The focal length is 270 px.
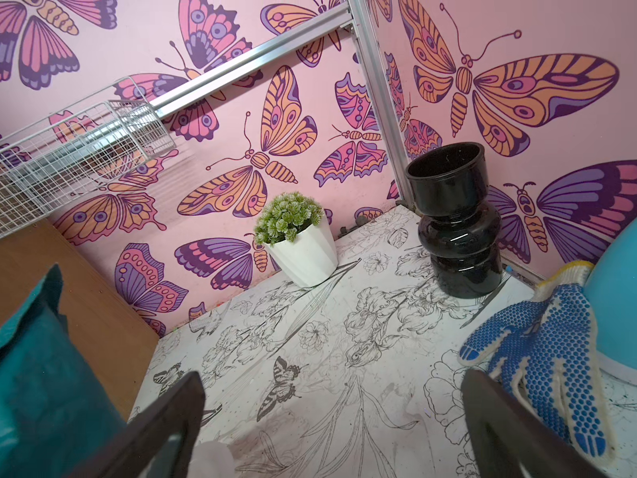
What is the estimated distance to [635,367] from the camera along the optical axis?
20.8 cm

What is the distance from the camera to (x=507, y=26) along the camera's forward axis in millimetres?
272

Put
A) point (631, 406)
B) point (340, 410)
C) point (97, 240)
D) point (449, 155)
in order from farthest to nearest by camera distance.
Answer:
1. point (97, 240)
2. point (449, 155)
3. point (340, 410)
4. point (631, 406)

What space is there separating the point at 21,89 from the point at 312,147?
52.5cm

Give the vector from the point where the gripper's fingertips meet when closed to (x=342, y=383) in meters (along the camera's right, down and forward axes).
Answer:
(0.027, 0.128, 0.260)

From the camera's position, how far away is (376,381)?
33.7cm

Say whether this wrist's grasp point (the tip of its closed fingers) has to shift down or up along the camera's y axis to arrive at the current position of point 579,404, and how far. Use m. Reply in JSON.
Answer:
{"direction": "down", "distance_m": 0.067}

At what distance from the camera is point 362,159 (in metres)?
0.652

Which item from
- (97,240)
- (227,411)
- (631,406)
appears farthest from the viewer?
(97,240)

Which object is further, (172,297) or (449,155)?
(172,297)

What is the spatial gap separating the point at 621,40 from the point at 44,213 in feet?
2.612

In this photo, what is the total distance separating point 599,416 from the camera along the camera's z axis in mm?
183

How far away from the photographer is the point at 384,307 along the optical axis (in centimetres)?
42.5

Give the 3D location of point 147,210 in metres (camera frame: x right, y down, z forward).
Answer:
(-0.359, -0.057, 0.590)

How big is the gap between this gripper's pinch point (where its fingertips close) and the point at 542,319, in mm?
262

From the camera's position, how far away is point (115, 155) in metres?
0.535

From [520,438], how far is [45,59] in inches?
29.90

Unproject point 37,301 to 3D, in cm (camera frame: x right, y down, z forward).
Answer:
(-13.3, 2.8, 13.6)

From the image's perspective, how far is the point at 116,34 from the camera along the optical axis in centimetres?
49.7

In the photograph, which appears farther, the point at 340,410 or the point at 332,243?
the point at 332,243

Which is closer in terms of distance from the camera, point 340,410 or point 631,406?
point 631,406

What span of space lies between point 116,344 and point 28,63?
0.490 meters

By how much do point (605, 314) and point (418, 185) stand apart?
20.1cm

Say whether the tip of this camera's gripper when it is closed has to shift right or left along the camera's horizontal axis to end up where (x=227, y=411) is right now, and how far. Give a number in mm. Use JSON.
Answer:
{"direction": "left", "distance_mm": 138}

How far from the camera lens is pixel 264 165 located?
61.1 centimetres

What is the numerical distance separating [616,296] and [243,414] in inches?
17.32

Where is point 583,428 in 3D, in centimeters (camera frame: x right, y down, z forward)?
(19.3, 12.8, 18.5)
